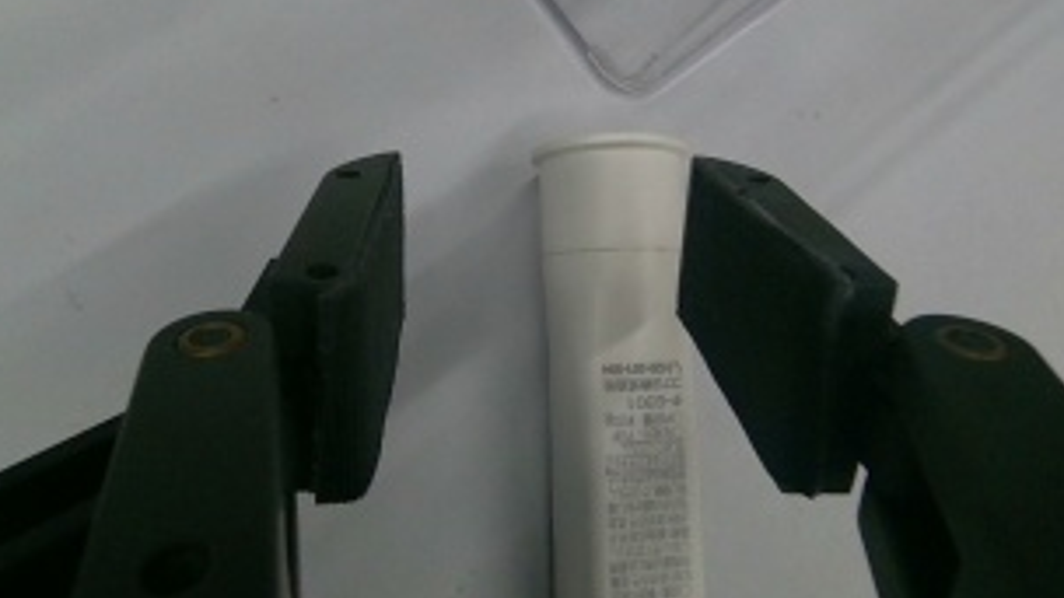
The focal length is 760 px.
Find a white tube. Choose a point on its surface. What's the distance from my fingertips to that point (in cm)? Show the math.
Where the fingertips would meet: at (561, 223), depth ≈ 11.2 cm
White tube: at (614, 176), depth ≈ 13.6 cm
Ahead = object depth - fingertip depth = 13.6 - 11.2 = 2.4 cm
Right of the fingertips ≈ 1.2 cm
Down from the fingertips ≈ -0.8 cm
Total distance = √(ahead² + right² + down²) = √(2.4² + 1.2² + (-0.8)²) = 2.8 cm
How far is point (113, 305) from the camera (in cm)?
12.5
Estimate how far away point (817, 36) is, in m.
0.16
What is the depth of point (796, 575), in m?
0.14
